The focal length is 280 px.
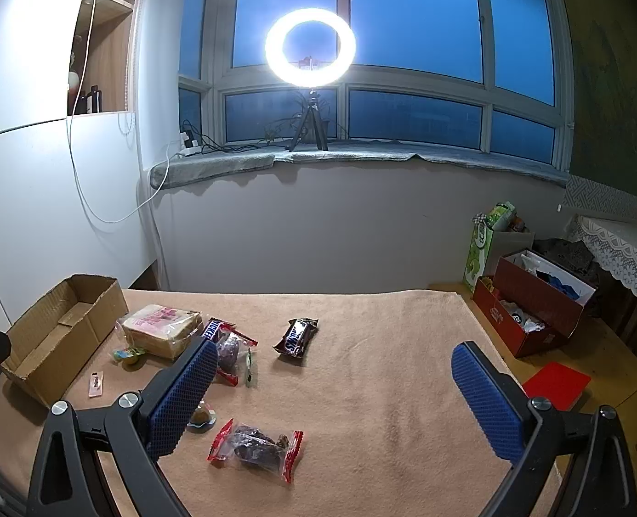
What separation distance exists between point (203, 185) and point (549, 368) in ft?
3.700

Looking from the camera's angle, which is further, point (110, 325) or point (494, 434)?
point (110, 325)

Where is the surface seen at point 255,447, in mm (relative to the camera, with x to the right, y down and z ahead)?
(-57, 164, 202)

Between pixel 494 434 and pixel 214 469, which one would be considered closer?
pixel 494 434

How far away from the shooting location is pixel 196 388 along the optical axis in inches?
3.37

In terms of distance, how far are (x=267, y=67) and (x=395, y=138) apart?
0.823 meters

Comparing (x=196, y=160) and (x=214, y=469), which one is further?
(x=196, y=160)

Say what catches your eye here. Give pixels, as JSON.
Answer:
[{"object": "red-ended clear packet", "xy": [256, 448]}]

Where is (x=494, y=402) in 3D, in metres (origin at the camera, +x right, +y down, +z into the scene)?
(0.055, 0.046, 0.068)

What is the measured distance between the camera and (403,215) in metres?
0.843

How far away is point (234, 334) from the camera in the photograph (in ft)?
1.100

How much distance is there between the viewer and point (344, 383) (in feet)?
0.990

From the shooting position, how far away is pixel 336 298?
1.513ft

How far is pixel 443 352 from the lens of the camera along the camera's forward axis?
1.091ft

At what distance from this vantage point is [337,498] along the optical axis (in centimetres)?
17.5

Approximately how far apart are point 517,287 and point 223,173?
92.1cm

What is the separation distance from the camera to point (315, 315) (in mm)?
422
